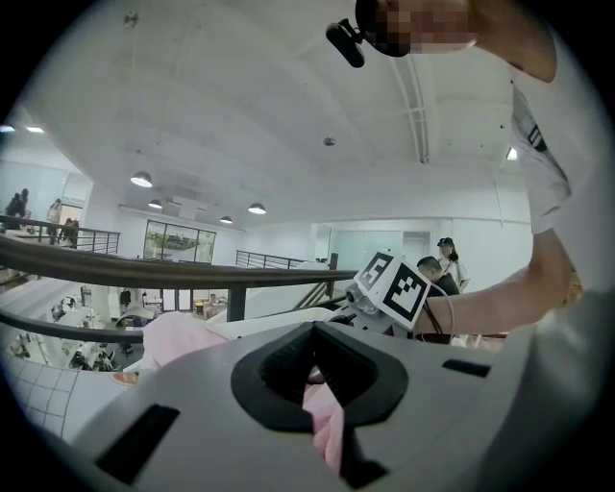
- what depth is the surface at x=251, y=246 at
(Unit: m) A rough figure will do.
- 6.2 meters
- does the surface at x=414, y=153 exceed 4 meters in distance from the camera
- no
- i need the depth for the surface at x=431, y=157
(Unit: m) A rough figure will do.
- 2.1 meters
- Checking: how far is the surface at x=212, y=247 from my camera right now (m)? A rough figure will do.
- 6.3 meters
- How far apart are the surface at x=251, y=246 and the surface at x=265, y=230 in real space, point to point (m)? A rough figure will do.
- 1.1 meters
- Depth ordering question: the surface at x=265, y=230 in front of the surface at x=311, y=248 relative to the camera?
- no
